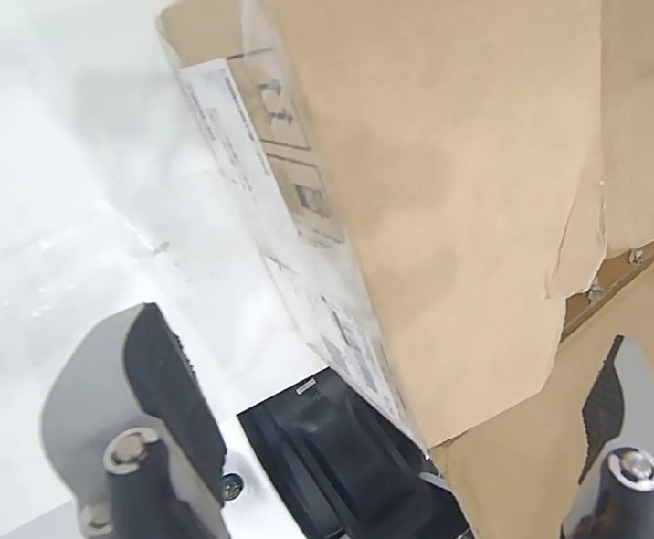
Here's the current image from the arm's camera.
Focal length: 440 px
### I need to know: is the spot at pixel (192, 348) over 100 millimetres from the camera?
yep

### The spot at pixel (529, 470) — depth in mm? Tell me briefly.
Roughly 250 millimetres from the viewpoint.

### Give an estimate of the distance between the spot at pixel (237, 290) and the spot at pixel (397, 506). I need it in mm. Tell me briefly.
650 millimetres

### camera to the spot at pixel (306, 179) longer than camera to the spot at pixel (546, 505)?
nope

